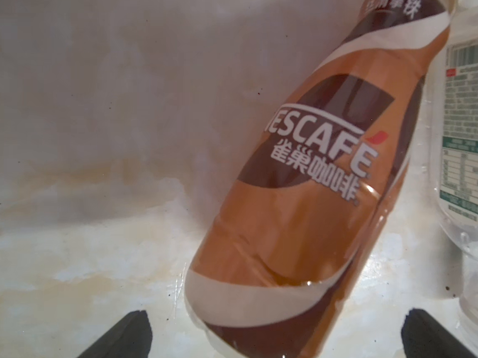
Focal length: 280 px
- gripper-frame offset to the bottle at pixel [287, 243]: 0cm right, then 3cm up, then 0cm forward
